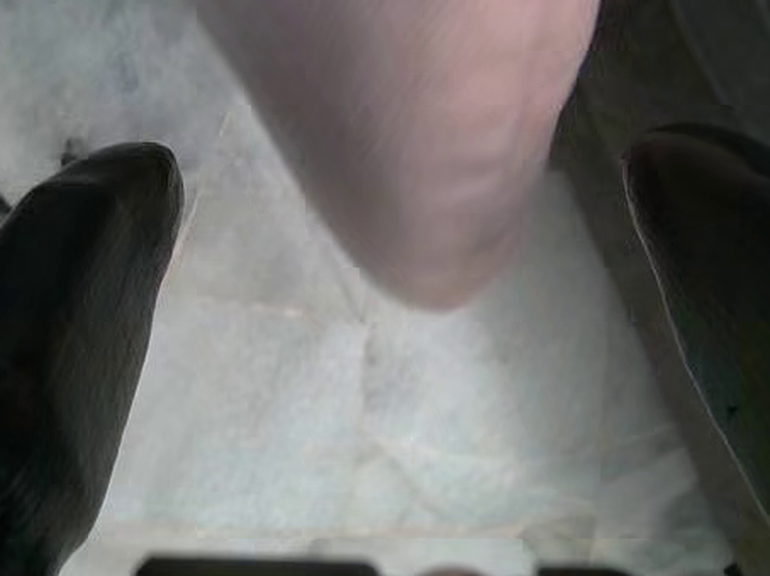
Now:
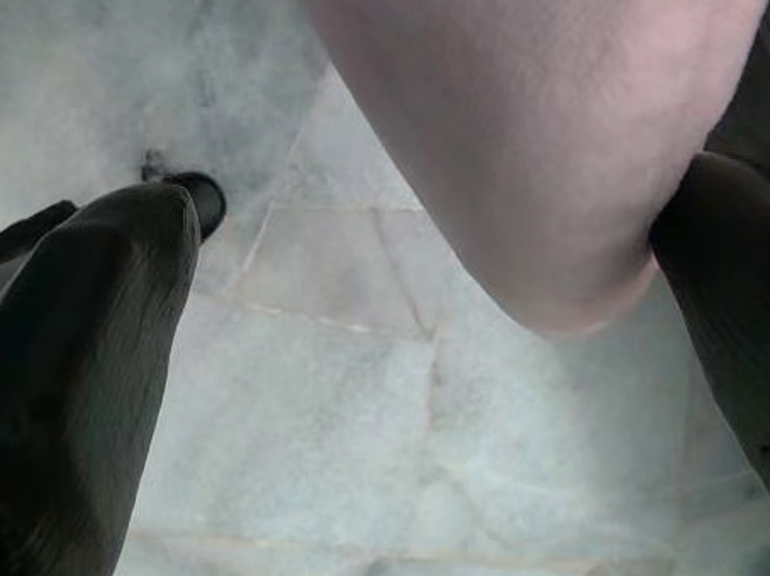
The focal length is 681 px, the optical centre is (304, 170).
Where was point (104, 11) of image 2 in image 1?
out of view
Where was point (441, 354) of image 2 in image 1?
[374, 335]
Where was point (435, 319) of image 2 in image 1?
[366, 300]
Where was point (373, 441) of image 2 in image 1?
[309, 423]
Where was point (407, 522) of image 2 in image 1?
[345, 501]
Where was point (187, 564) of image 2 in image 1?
[123, 562]
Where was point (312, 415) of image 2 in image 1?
[247, 402]
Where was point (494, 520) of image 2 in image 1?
[428, 493]
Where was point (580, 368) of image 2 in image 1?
[507, 340]
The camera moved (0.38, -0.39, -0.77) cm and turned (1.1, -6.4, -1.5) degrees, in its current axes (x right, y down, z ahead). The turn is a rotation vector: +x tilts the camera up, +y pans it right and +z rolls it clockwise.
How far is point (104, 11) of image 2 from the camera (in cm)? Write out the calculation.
Match in image 1: out of view, so can't triangulate
Estimated depth ~ 61.6 cm
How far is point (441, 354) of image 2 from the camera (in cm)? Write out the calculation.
Match in image 1: (374, 335)
Lens distortion: small
With the camera's turn undone = (374, 335) rotated by (-1.1, 6.4, 1.5) degrees = (448, 355)
Disparity in x = 448 - 441 = 7 px, too small to triangulate
Estimated depth ~ 67.9 cm
